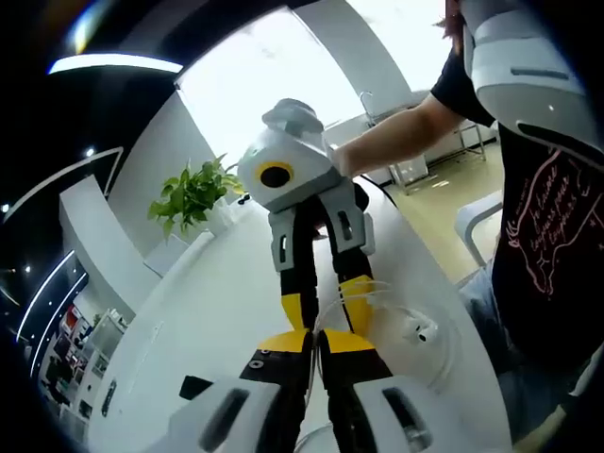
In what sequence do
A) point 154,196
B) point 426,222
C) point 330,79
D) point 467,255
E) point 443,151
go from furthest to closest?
point 154,196 > point 443,151 > point 330,79 > point 426,222 > point 467,255

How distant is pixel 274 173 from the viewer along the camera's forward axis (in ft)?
0.48

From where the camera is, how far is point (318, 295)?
0.691ft

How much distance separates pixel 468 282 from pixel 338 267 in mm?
392

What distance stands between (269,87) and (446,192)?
2.07m

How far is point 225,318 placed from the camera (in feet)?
0.85

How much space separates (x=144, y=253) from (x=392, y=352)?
4.05 metres

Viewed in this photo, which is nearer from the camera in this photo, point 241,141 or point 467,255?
point 467,255

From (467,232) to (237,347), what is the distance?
1.727 ft

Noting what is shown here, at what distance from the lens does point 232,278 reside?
35.8cm

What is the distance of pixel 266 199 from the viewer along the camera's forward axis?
175 mm

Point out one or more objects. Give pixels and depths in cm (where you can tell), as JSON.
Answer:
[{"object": "white table", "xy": [212, 302], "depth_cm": 32.0}, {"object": "potted plant", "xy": [193, 198], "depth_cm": 67.6}, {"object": "earbud", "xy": [422, 330], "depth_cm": 11.7}, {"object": "black printed T-shirt", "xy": [547, 236]}, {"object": "strap", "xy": [193, 385]}]

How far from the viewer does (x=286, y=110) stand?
133 millimetres

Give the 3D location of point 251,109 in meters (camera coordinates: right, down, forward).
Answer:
(-0.659, -1.426, 1.799)

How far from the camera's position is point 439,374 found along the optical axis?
0.08 meters

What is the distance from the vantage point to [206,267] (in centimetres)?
51.7

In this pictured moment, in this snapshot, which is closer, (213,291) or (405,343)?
(405,343)

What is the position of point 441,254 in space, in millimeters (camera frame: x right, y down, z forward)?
(787, 93, 1021)
